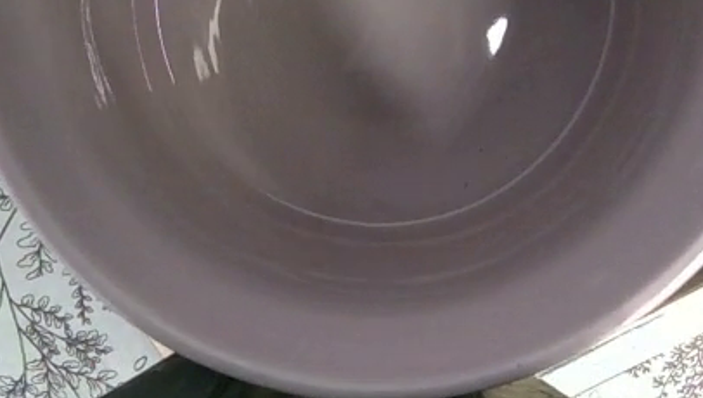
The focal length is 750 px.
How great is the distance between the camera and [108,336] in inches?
7.13

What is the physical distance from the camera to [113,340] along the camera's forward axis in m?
0.18

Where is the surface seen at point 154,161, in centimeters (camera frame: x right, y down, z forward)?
(-2.6, -0.5, 9.9)

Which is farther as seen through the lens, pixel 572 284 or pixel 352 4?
pixel 352 4

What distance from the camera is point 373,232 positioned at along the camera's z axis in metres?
0.11

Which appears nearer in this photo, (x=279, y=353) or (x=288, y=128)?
(x=279, y=353)

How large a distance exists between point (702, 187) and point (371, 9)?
5.9 centimetres

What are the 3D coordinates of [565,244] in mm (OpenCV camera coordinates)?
(24, 5, 85)

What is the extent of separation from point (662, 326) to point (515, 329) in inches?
4.30

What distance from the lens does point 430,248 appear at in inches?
3.99

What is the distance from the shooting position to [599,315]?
0.08m

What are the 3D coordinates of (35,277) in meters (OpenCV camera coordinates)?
(-0.076, 0.019, 0.178)

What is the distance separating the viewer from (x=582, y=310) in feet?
0.26

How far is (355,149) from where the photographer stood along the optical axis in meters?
0.12

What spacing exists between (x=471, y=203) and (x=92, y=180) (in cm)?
5.2

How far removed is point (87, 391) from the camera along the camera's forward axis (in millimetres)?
185

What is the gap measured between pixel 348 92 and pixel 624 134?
0.145 feet

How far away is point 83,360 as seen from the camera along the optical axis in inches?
7.20

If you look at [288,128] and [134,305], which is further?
[288,128]

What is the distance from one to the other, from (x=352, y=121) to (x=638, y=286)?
54mm

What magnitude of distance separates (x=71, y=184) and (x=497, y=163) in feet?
0.19
